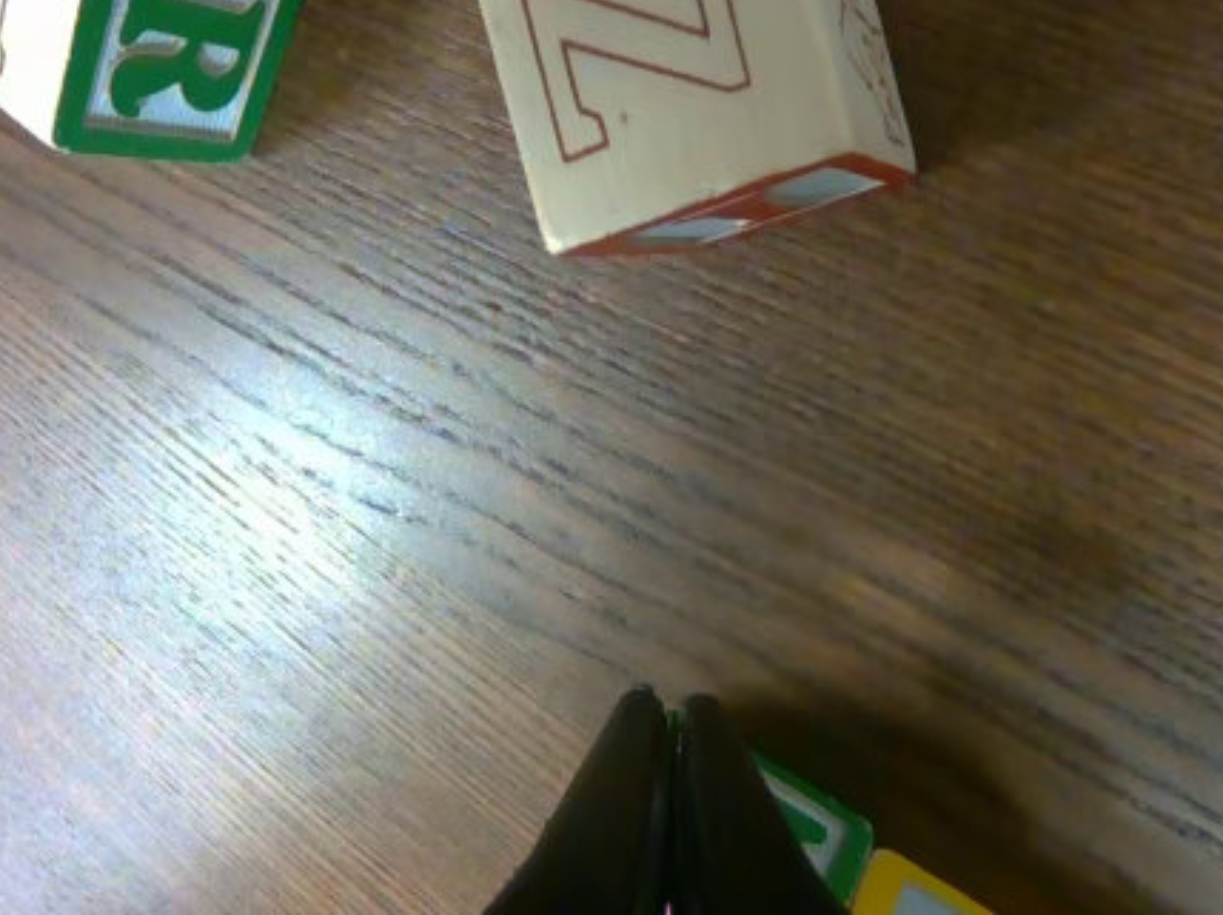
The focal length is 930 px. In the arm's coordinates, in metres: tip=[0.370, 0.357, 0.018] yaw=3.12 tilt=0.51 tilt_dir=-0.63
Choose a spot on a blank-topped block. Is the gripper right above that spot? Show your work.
Blank-topped block: pixel (106, 7)
Where the gripper would land: (745, 650)
Error right in the picture ~ -0.070 m
Error up in the picture ~ 0.079 m
Picture right, in the arm's axes = (cos(yaw), sin(yaw)) = (cos(3.12), sin(3.12)) = (-1.000, 0.022)
Picture up, in the arm's axes = (-sin(yaw), cos(yaw)) = (-0.022, -1.000)
Move = error right * picture right + error up * picture up = -0.070 * (-1.000, 0.022) + 0.079 * (-0.022, -1.000) = (0.068, -0.081) m
Target = tip + move = (0.370, 0.357) + (0.068, -0.081) = (0.438, 0.276) m
Length of the move = sqrt(0.068**2 + (-0.081)**2) = 0.106 m
Lined up (within 0.02 m)? 0.106 >= 0.02, so no
